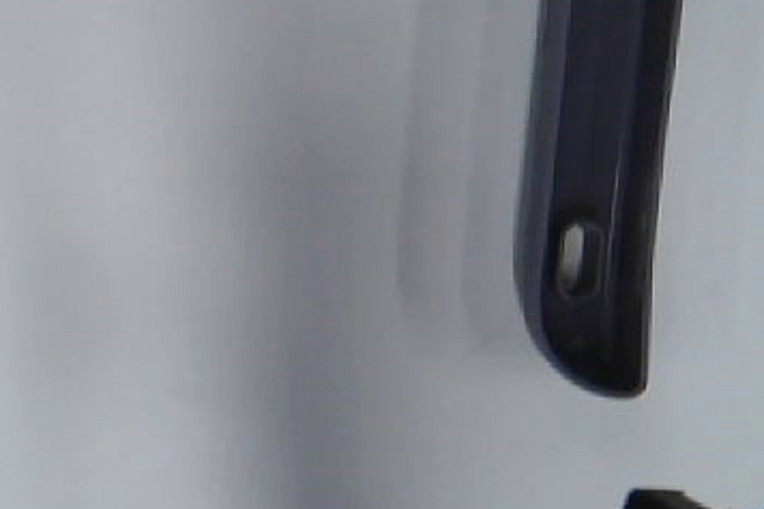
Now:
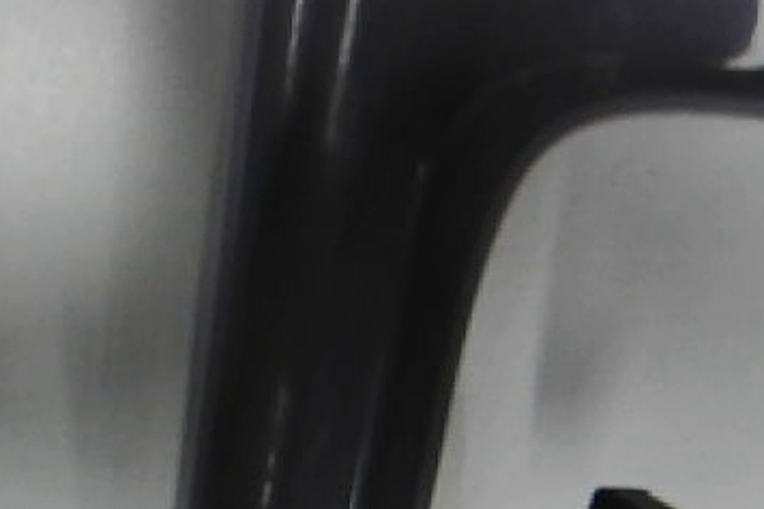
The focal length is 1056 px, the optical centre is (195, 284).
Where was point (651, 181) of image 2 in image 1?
out of view
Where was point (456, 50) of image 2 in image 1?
out of view
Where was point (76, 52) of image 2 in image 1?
out of view
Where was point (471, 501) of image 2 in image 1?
[694, 53]
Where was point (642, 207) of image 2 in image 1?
out of view
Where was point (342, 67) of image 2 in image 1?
out of view
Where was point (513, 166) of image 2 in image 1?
out of view
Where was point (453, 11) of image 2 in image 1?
out of view
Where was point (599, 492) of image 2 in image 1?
on the gripper
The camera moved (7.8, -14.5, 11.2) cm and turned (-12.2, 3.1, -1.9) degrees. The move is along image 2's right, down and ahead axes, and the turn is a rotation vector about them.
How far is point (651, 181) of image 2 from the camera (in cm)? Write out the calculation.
Same point in image 1: out of view, so can't triangulate
Depth ≈ 14.1 cm
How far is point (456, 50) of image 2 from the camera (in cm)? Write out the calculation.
Same point in image 1: out of view, so can't triangulate
Depth ≈ 13.1 cm
